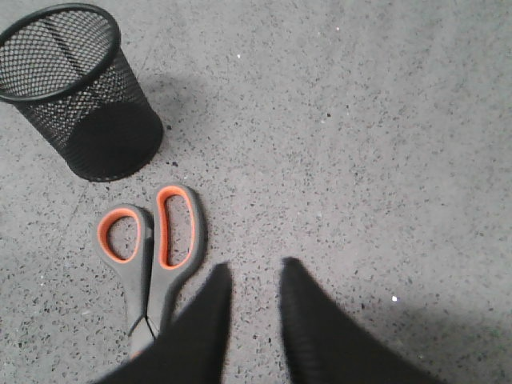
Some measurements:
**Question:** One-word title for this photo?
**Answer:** Scissors

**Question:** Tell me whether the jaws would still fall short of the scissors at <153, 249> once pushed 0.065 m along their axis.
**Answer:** Yes.

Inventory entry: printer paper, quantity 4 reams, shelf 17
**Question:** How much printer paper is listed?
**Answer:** The entry lists 4 reams of printer paper.

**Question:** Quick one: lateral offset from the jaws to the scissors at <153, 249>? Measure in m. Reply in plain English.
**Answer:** Probably 0.071 m left.

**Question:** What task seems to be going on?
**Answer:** Tidying up desk items

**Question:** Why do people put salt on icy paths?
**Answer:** To melt the ice

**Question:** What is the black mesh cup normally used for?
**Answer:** Holding pens and pencils

